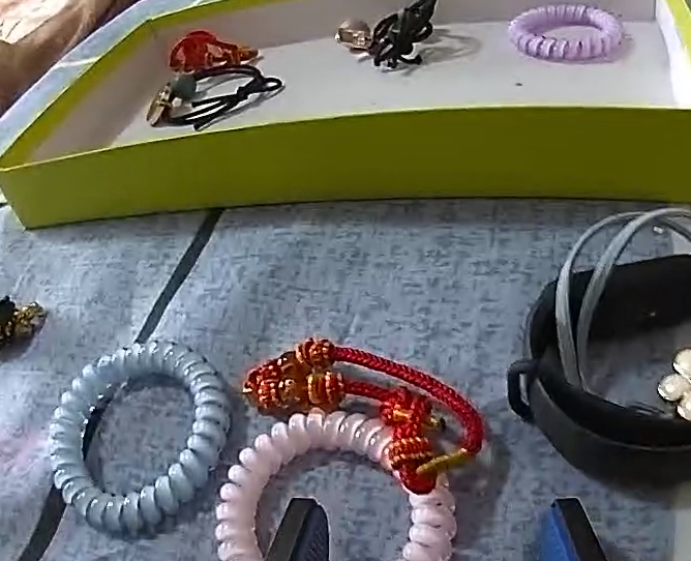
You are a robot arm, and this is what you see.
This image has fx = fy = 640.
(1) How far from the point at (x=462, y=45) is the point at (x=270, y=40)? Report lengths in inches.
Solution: 4.4in
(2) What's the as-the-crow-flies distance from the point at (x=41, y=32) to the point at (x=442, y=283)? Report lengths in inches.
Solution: 33.8in
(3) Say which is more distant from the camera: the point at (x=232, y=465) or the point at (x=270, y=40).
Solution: the point at (x=270, y=40)
